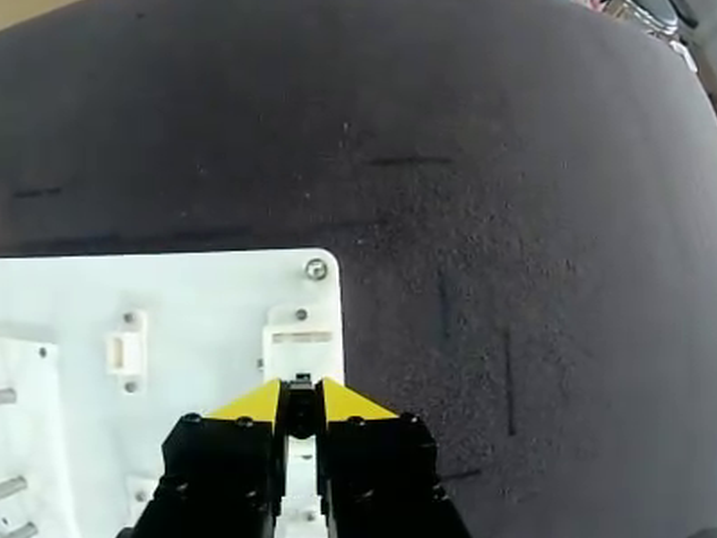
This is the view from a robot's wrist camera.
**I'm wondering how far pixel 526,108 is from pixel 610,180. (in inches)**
3.0 inches

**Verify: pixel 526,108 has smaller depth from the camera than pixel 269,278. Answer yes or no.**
No

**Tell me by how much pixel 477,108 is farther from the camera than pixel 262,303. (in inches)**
1.8 inches

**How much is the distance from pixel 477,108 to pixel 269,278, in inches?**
6.0 inches

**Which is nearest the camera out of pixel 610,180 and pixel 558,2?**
Pixel 610,180

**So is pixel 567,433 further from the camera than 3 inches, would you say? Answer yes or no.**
Yes

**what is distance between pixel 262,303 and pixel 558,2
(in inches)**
13.7 inches

